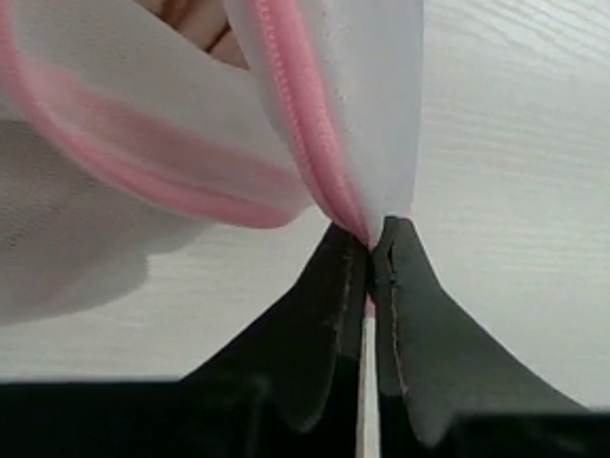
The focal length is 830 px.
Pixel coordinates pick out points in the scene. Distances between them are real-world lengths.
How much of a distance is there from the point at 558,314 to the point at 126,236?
0.187 m

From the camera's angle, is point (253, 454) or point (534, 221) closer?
point (253, 454)

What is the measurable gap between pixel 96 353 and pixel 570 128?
0.207 meters

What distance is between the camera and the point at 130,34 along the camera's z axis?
0.211 m

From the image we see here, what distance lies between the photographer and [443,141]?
0.295m

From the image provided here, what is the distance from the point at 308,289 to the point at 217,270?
14.4 centimetres

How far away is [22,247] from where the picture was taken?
0.723ft

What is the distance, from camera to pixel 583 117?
0.337 m

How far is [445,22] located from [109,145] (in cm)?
17.1

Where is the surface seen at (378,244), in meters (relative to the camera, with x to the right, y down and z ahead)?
(0.011, 0.002, 0.128)

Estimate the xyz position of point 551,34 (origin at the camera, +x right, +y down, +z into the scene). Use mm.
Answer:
(100, -78, 322)

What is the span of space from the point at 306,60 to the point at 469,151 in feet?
0.667

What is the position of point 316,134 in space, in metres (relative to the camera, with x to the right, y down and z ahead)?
(0.002, -0.013, 0.113)

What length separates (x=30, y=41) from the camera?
0.648 feet

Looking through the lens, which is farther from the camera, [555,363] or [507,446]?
[555,363]

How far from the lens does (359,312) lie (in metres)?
0.103

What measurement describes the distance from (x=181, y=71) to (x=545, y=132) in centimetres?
17.0

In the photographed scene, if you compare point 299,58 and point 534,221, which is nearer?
point 299,58

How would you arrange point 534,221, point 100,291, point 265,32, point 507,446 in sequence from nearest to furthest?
point 507,446 → point 265,32 → point 100,291 → point 534,221

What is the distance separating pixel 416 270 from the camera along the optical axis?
0.383 feet

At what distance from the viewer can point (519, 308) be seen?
324mm

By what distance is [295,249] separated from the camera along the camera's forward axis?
26.6cm

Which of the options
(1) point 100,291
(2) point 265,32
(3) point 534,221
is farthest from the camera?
(3) point 534,221
